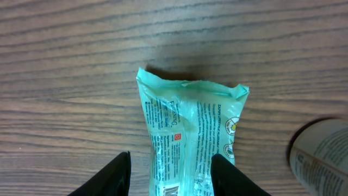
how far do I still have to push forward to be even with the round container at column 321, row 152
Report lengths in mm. 25 millimetres.
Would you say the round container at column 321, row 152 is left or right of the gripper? Right.
